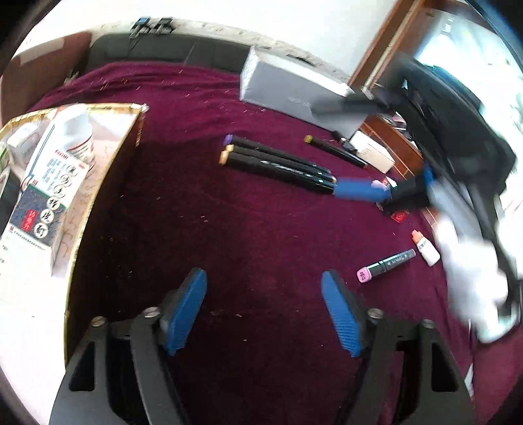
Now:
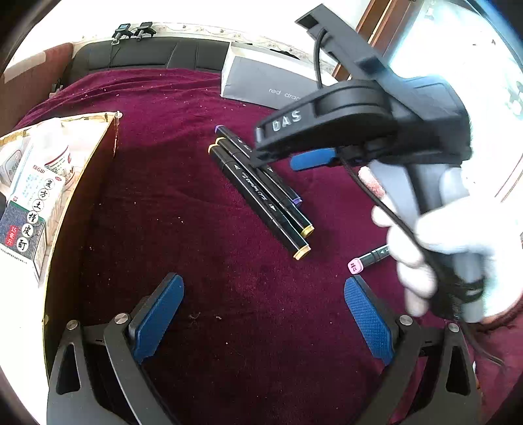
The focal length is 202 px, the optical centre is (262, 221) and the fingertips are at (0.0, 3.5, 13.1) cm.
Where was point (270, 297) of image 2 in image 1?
[287, 298]
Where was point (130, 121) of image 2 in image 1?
[152, 116]
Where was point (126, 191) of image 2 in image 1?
[149, 186]
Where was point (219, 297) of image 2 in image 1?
[240, 295]
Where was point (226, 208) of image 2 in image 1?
[248, 211]
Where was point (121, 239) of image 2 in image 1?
[144, 234]
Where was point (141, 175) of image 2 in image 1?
[164, 171]
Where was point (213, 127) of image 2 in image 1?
[234, 131]
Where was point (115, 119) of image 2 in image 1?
[141, 112]
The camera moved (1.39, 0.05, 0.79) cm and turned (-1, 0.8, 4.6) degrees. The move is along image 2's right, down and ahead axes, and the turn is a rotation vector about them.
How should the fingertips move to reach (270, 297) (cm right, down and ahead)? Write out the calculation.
Same point in image 1: (287, 298)
Lens distortion: too large to triangulate
Depth: about 12.5 cm
Right of the camera: about 0.5 cm
Down from the camera: about 4.9 cm
From the fingertips = (right, down, depth) - fingertips = (0.5, 4.9, 12.5) - (0.0, 3.5, 13.1) = (0.5, 1.4, -0.6) cm
Would closing now pinch that exact spot? maybe
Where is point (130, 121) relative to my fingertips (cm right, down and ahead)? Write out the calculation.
Same point in image 1: (152, 116)
Lens distortion: too large to triangulate
Depth: about 19.5 cm
Right of the camera: about -17.1 cm
Down from the camera: about -13.0 cm
From the fingertips = (right, down, depth) - fingertips = (-17.1, -13.0, 19.5) - (0.0, 3.5, 13.1) = (-17.1, -16.5, 6.4) cm
Would closing now pinch that exact spot? no
